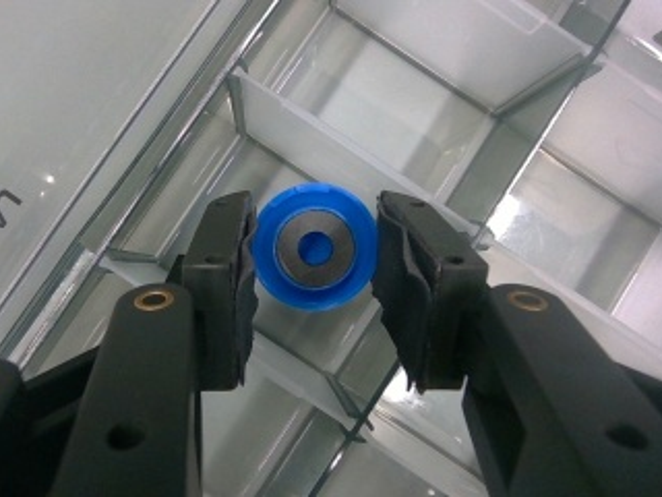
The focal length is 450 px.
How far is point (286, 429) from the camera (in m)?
0.133
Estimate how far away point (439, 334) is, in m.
0.077
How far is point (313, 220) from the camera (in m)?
0.095
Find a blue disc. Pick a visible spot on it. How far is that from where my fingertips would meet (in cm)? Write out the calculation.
Where the fingertips would meet: at (305, 229), depth ≈ 10.8 cm
Blue disc: at (313, 245), depth ≈ 9.8 cm
Ahead = object depth - fingertip depth = 9.8 - 10.8 = -1.0 cm
Right of the fingertips ≈ 0.1 cm
Down from the fingertips ≈ 0.4 cm
Total distance = √(ahead² + right² + down²) = √((-1.0)² + 0.1² + 0.4²) = 1.1 cm
